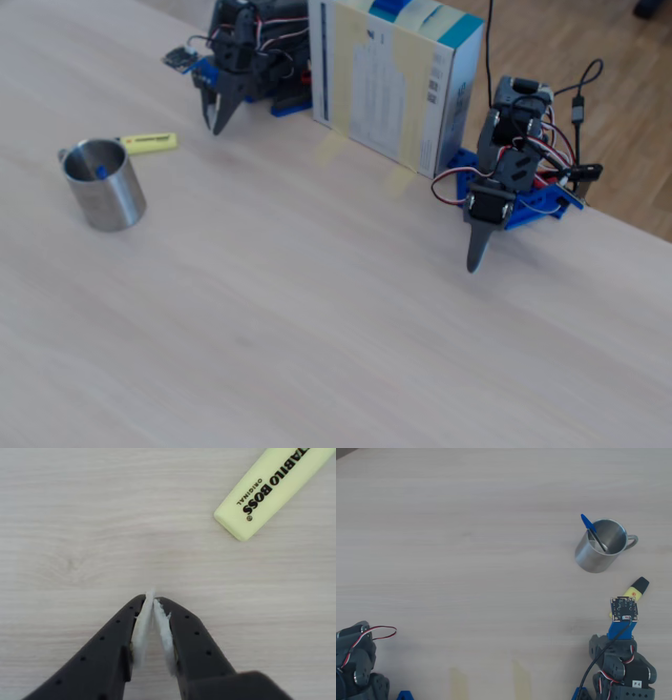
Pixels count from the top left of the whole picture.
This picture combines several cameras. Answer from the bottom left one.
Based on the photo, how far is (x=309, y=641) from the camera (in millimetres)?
119

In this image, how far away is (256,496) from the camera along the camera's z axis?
10.8 centimetres

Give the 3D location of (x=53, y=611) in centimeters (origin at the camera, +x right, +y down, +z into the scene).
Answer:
(-6.9, 1.7, 12.7)

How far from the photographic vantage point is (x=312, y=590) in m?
0.118

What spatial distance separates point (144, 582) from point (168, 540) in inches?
1.26

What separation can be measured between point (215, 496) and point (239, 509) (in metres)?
0.019

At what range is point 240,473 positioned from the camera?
0.382ft

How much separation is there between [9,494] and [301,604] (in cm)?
20.9

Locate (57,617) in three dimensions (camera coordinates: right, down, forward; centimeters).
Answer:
(-6.7, 2.2, 12.7)

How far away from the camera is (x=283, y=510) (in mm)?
116

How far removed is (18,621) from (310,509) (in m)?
0.209

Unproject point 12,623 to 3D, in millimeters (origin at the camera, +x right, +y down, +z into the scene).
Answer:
(-99, 26, 129)

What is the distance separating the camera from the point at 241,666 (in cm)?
12.2

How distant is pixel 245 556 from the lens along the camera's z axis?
119mm

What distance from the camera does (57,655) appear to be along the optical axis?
0.128 metres

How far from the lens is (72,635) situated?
0.127 m

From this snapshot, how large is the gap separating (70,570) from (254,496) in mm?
126
